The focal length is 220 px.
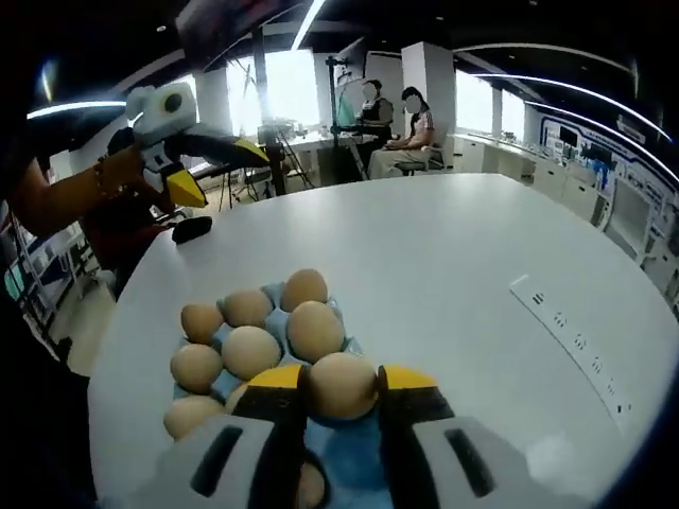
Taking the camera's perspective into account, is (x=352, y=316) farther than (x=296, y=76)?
No

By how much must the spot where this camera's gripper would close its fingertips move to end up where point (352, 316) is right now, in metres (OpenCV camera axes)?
(-0.002, -0.002, 0.082)

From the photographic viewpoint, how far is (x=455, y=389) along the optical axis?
0.14m

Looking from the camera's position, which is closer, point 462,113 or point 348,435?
point 348,435

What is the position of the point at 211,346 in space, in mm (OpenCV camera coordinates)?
(-107, 70, 150)

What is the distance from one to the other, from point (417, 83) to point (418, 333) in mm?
4384

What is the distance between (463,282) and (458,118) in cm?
561.9

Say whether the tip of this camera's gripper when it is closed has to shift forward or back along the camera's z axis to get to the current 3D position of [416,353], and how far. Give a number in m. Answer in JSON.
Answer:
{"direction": "forward", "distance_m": 0.042}

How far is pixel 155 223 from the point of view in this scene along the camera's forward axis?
0.83 meters

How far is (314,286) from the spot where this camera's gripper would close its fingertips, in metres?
0.07

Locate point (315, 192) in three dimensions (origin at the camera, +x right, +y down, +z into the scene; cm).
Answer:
(-6.5, -16.5, 51.5)

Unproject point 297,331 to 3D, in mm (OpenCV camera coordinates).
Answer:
(-31, 48, 146)

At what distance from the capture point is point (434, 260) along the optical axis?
27.0 centimetres

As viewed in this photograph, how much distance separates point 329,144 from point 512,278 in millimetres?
1901

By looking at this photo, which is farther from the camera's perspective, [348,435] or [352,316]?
[352,316]

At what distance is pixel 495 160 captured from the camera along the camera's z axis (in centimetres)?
225.2

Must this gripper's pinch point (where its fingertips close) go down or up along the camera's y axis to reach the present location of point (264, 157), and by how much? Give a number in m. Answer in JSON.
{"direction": "up", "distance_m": 0.164}

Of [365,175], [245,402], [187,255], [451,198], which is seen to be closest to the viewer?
[245,402]

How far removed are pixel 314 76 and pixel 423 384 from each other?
4.71 m

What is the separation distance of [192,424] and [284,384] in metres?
0.08

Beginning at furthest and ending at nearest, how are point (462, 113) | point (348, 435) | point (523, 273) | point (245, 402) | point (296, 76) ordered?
point (462, 113) > point (296, 76) > point (523, 273) > point (348, 435) > point (245, 402)

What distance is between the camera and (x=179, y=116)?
16.5 centimetres

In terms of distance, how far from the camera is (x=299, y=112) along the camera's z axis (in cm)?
346.9

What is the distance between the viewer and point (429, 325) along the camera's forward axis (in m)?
0.19

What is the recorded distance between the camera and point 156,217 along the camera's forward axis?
87.5cm

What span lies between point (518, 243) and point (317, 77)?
4567 mm

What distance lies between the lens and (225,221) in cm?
43.2
